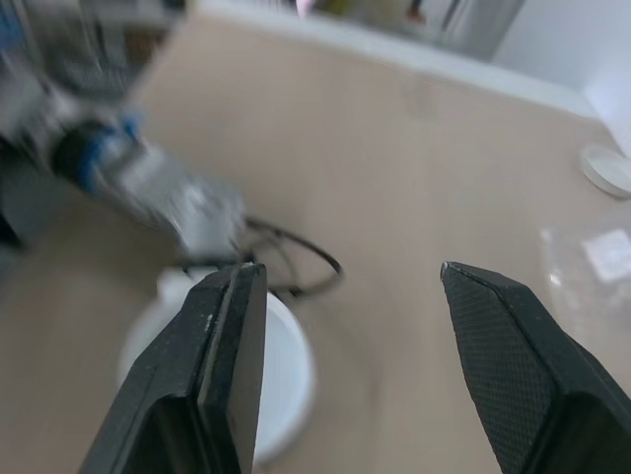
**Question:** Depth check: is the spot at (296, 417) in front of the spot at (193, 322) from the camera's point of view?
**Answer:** nope

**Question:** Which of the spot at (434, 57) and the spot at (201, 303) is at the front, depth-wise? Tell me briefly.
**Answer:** Pretty sure it's the spot at (201, 303).

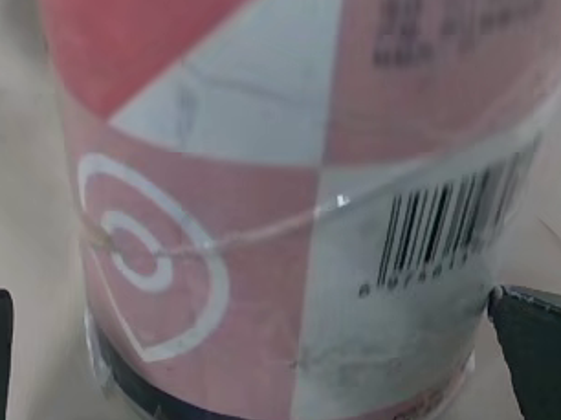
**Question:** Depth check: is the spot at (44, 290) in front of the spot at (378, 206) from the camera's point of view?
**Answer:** nope

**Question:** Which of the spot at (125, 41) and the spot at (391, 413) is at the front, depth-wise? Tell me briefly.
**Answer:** Pretty sure it's the spot at (125, 41).

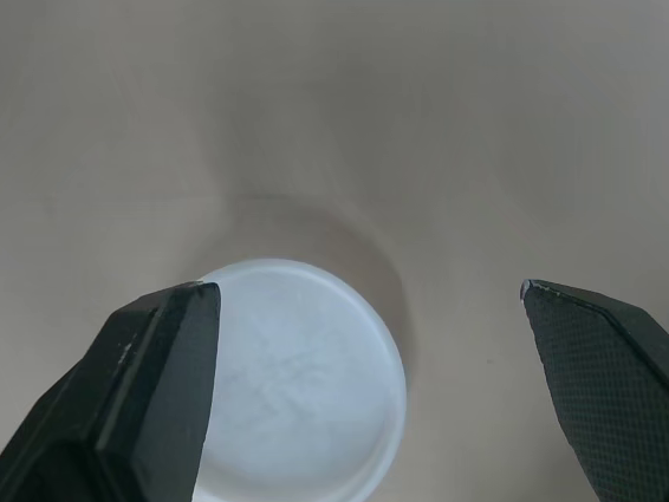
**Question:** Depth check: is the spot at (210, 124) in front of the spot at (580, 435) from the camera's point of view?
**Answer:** nope

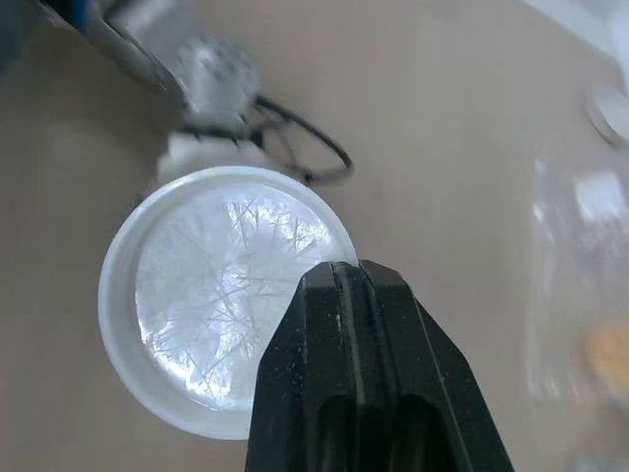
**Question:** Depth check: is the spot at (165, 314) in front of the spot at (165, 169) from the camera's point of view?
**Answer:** yep

